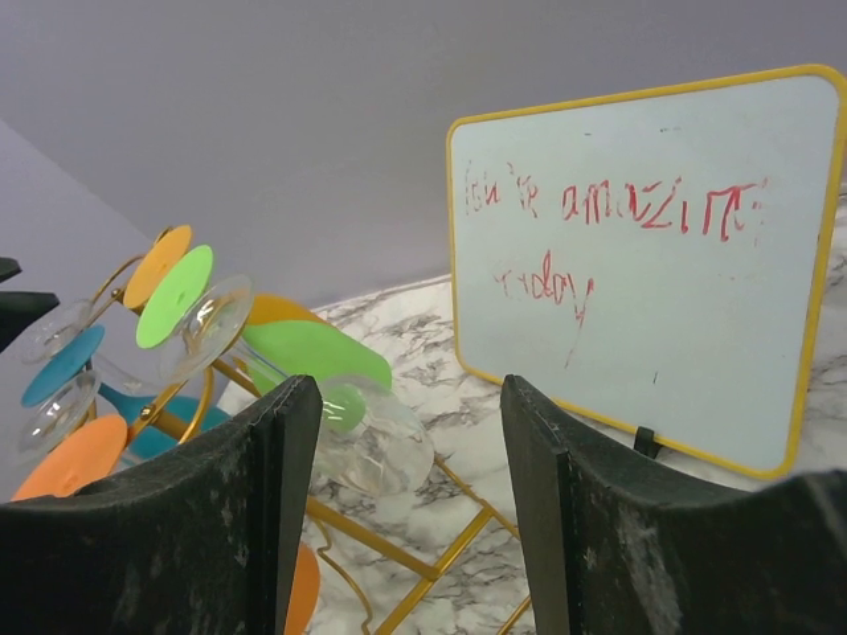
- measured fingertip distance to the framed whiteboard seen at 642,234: 32.4 centimeters
